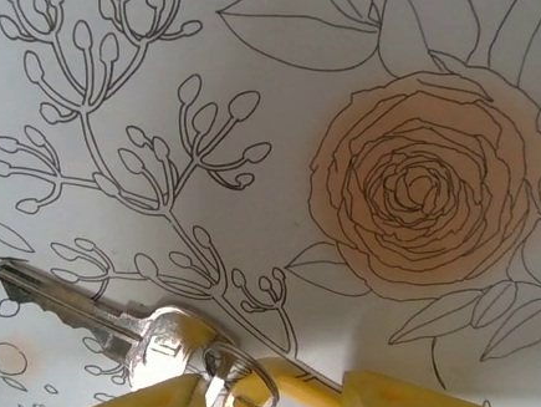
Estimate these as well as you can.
Measured in 3D, the distance from the surface at (414, 371) to the surface at (209, 24) is 0.075m.
The z-distance from the camera to the surface at (86, 228) is 0.096m.
Relative to the camera, the surface at (414, 371) sits at a depth of 0.095m.
Looking through the camera, the surface at (209, 24) is about 0.080m away.
Measured from the camera, the surface at (309, 187) is 0.087m away.
